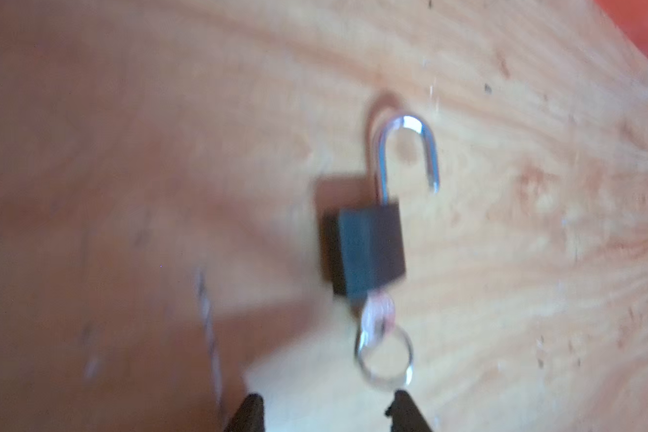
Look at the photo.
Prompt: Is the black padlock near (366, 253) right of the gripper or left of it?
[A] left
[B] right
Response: B

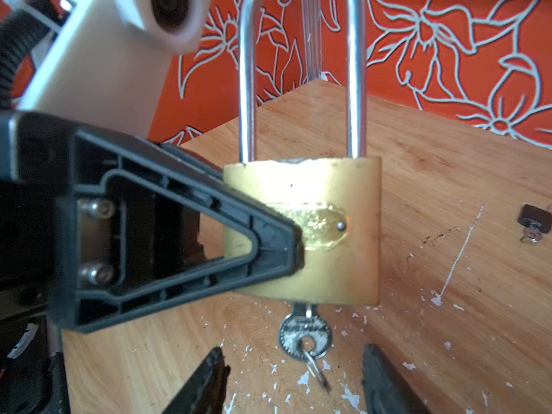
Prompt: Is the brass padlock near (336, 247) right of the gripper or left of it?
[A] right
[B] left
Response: A

